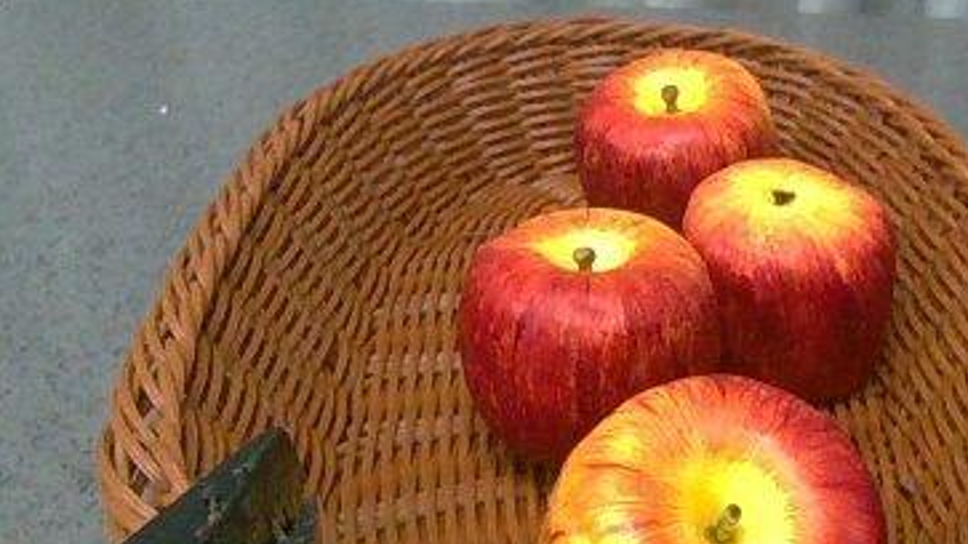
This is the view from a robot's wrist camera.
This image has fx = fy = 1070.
Give the distance from the end effector fingertips to the apple basket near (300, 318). Use millimetres. Number only.
Answer: 242
Range to the red apple near (678, 113) in millimetres? Number only.
Answer: 353
